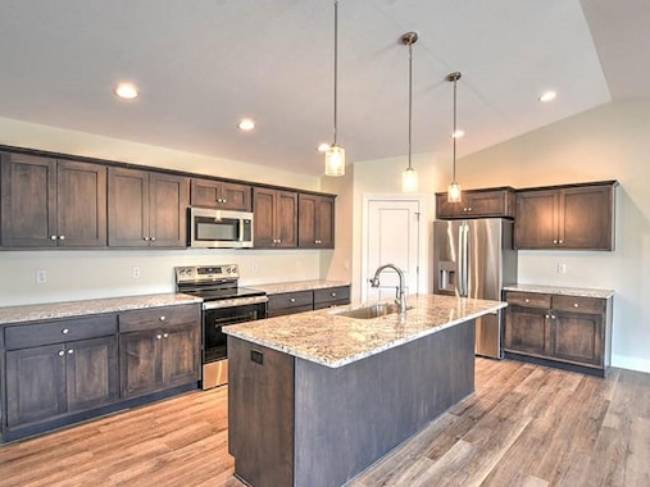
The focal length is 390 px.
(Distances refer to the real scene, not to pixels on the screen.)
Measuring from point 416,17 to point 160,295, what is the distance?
3.31 metres

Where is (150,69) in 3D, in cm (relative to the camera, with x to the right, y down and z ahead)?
(-124, -123, 274)

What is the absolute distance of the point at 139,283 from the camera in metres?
3.91

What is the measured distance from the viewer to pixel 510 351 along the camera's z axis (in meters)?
4.80

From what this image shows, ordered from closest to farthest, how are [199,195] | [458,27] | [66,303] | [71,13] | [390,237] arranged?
[71,13]
[458,27]
[66,303]
[199,195]
[390,237]

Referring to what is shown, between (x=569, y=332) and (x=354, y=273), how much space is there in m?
2.64

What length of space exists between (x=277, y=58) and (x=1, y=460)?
335cm

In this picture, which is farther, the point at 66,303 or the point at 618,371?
the point at 618,371

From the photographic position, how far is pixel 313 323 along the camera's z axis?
248 centimetres

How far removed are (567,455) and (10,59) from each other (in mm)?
4496

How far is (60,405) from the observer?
2.87 metres

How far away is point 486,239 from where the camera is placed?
4872 mm

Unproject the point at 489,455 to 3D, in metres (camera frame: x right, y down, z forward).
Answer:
(1.12, 1.46, 2.65)

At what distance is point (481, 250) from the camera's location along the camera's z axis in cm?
489

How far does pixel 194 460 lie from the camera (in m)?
2.53

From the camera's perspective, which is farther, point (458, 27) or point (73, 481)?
point (458, 27)

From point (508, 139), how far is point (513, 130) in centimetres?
30

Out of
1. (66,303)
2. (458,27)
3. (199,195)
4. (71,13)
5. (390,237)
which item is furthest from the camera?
(390,237)

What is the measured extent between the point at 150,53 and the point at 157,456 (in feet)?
8.87

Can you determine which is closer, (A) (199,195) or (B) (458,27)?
(B) (458,27)

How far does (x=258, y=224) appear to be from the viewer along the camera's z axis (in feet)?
15.3

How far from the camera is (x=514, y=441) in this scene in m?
2.84

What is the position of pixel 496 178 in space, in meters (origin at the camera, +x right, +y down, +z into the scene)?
(2.35, -0.88, 5.41)
